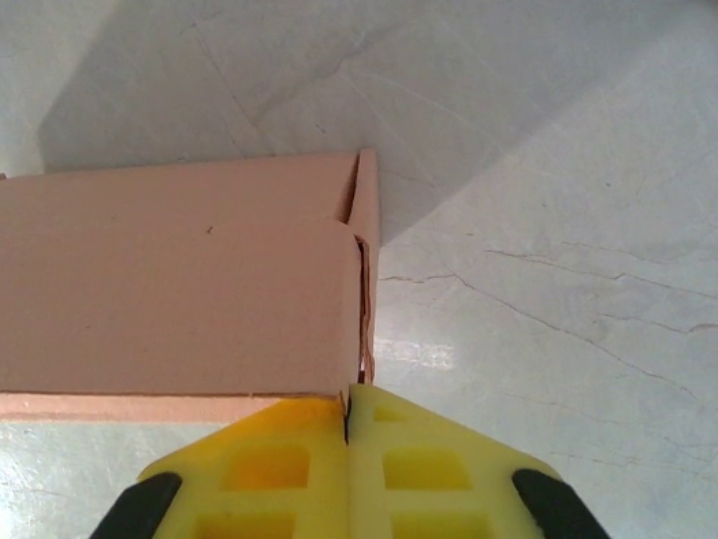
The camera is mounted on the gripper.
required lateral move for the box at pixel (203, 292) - left
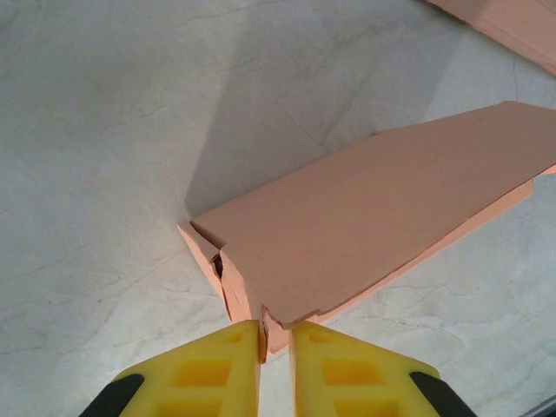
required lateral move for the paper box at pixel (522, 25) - right
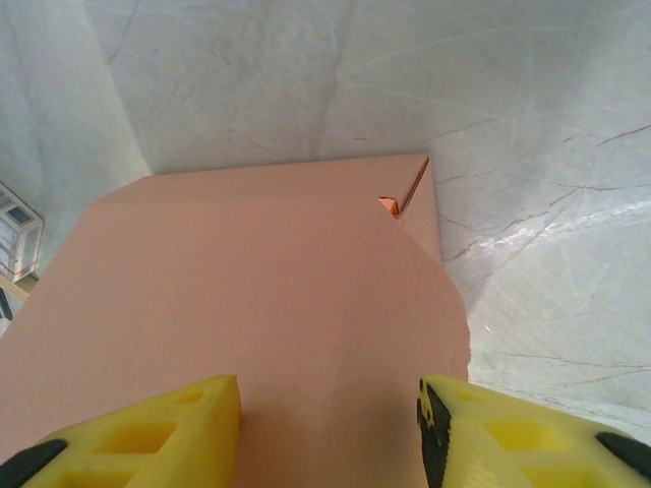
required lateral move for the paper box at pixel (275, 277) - left
